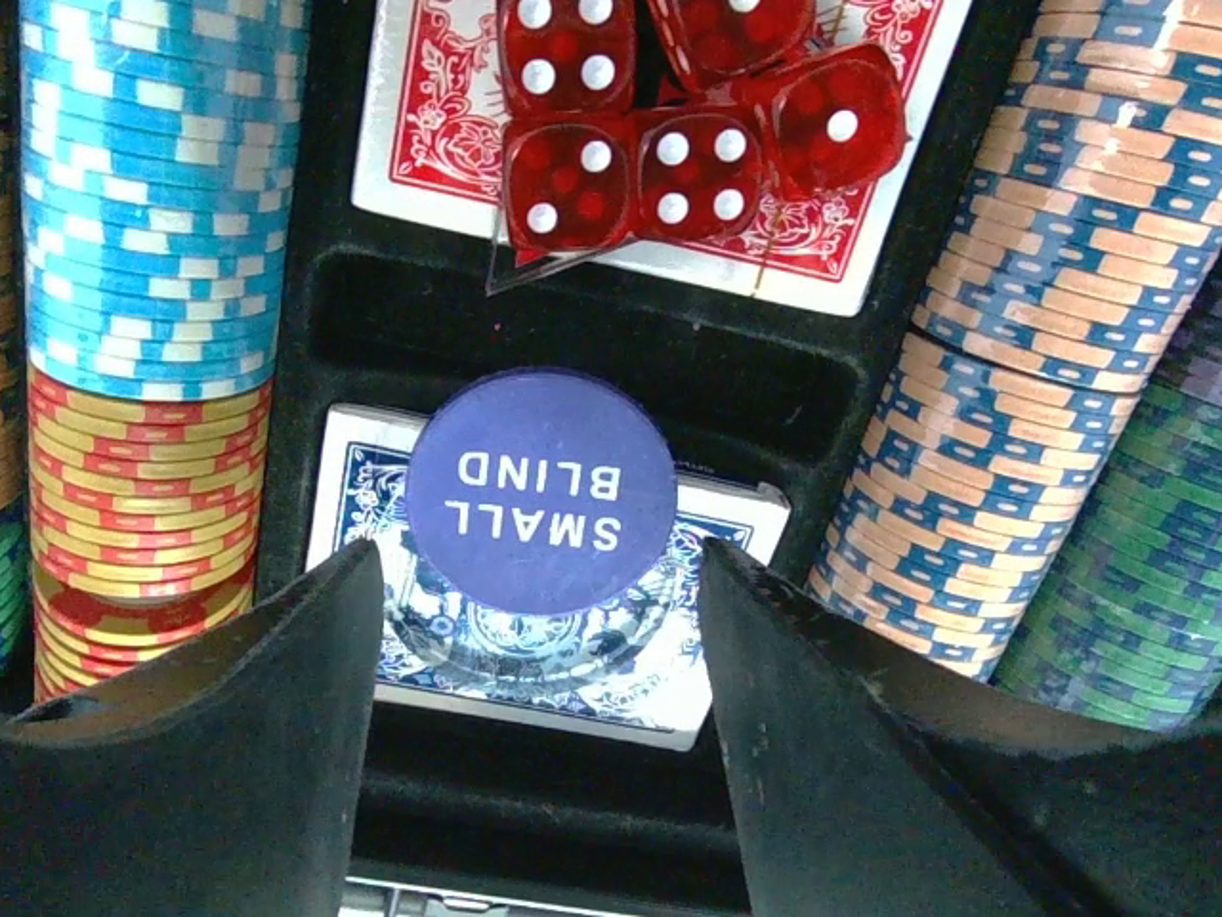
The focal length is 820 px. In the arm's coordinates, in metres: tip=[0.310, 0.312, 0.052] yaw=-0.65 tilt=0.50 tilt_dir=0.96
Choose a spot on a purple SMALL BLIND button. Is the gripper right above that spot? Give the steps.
Purple SMALL BLIND button: pixel (539, 469)
Where the gripper would land: (540, 556)
Gap right in the picture ≈ 0.000 m
Gap up in the picture ≈ 0.018 m
Picture right, in the arm's axes = (cos(yaw), sin(yaw)) = (cos(-0.65), sin(-0.65)) = (0.796, -0.605)
Picture up, in the arm's axes = (-sin(yaw), cos(yaw)) = (0.605, 0.796)
Move = gap right × picture right + gap up × picture up = 0.000 × (0.796, -0.605) + 0.018 × (0.605, 0.796) = (0.011, 0.014) m
Target = tip + move = (0.310, 0.312) + (0.011, 0.014) = (0.321, 0.326) m
Distance to move = √(0.011² + 0.014²) = 0.018 m
Lined up (within 0.02 m)? 0.018 < 0.02, so yes
